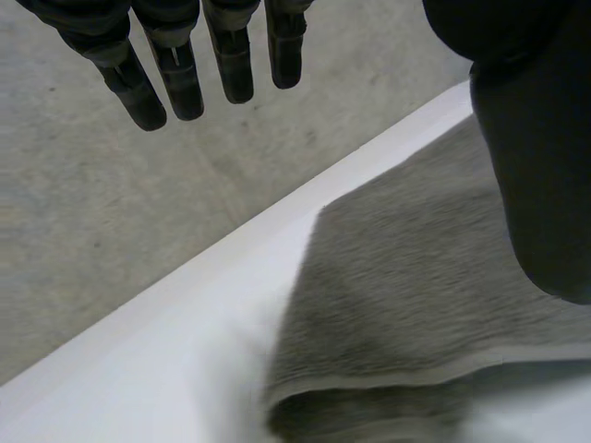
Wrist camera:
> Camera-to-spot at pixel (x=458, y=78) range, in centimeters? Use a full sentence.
From the viewpoint of this photo, the spot at pixel (x=458, y=78) is 89.6 cm away.
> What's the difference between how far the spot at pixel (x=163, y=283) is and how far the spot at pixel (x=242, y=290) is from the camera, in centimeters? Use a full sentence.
The spot at pixel (x=163, y=283) sits deeper in the scene than the spot at pixel (x=242, y=290), by 16.6 cm.
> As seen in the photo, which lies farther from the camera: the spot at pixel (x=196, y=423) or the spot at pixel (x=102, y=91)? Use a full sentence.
For the spot at pixel (x=196, y=423) versus the spot at pixel (x=102, y=91), the deeper object is the spot at pixel (x=102, y=91).
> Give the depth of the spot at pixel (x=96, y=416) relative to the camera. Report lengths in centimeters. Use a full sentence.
Measured from the camera, the spot at pixel (x=96, y=416) is 30.2 cm away.
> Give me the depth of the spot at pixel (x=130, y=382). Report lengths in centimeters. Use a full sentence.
From the lens, the spot at pixel (x=130, y=382) is about 32.6 cm away.
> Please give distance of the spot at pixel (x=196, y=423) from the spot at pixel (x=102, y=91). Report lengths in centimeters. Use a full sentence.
The estimated distance from the spot at pixel (x=102, y=91) to the spot at pixel (x=196, y=423) is 49.7 cm.
